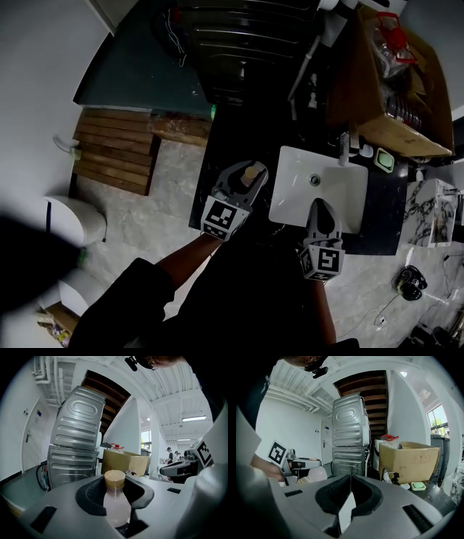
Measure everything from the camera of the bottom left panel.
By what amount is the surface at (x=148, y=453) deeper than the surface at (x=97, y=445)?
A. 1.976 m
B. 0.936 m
B
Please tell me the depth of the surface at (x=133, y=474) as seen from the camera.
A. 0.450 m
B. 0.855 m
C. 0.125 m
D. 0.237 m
A
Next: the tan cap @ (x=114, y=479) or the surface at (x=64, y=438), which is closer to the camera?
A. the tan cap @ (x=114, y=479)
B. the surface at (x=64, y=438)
A
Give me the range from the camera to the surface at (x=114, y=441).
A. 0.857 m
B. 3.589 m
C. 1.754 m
C
